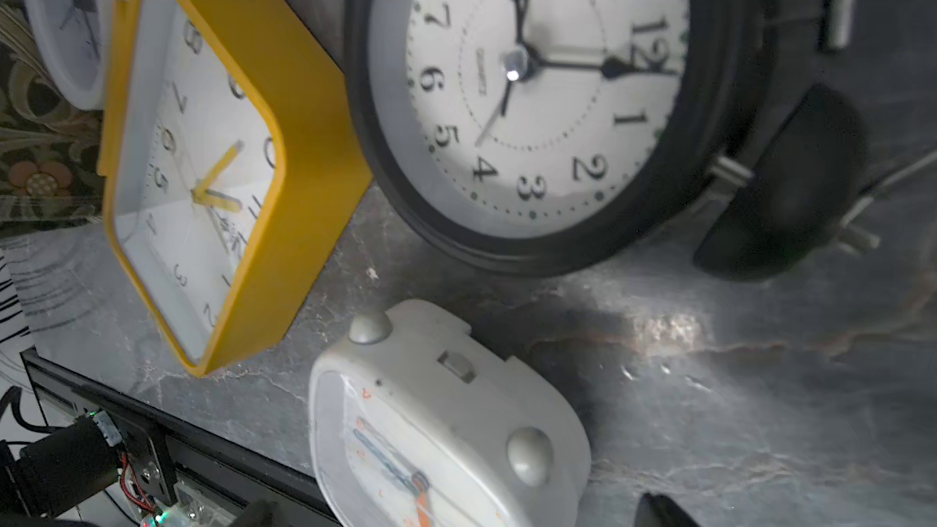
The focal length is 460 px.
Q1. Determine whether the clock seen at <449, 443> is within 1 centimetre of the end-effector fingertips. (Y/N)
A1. N

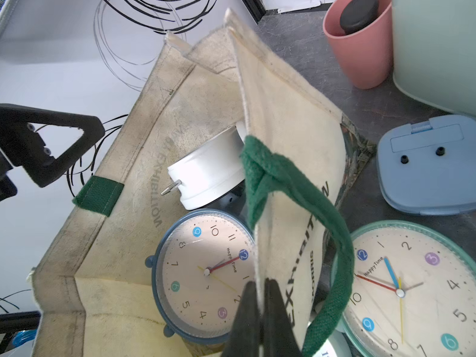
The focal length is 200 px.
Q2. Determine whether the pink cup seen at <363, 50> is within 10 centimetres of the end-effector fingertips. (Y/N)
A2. N

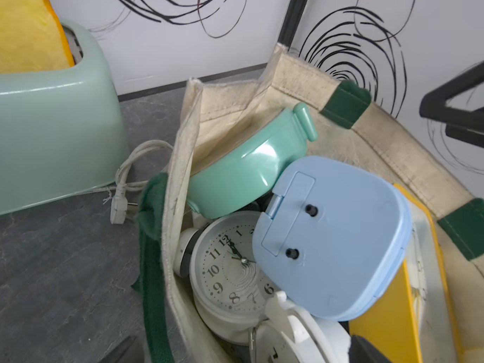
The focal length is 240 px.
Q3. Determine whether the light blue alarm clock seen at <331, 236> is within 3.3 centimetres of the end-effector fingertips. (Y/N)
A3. N

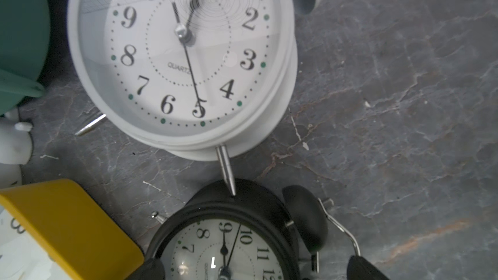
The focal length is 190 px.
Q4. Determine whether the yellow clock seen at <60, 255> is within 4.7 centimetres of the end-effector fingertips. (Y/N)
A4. N

